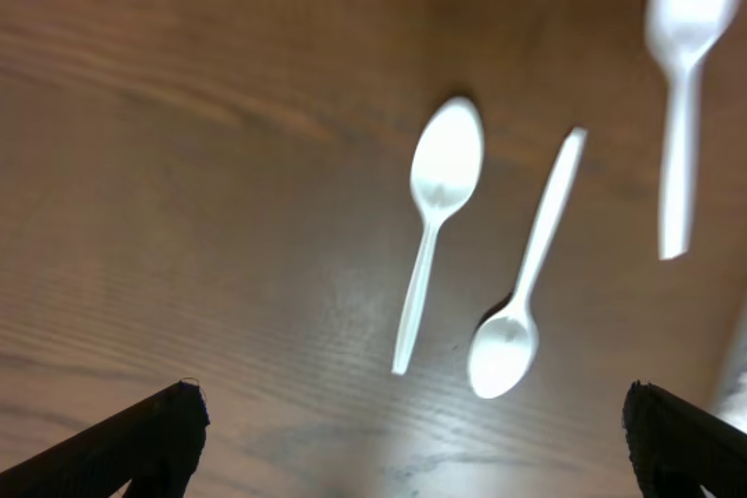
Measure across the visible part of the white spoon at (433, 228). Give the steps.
Actual size ~ 17.2 cm
Edges: (404, 373), (460, 97)
Size in the image = sqrt((460 - 404)**2 + (373 - 97)**2) = 282 px
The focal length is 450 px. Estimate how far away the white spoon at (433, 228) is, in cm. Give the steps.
Depth = focal length * actual size / size in the image = 450 * 17.2 / 282 = 27.4 cm
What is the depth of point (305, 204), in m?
0.275
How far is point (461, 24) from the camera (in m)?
0.244
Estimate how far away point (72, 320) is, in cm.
30.9
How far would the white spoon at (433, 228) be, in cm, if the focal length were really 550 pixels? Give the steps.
Depth = focal length * actual size / size in the image = 550 * 17.2 / 282 = 33.5 cm
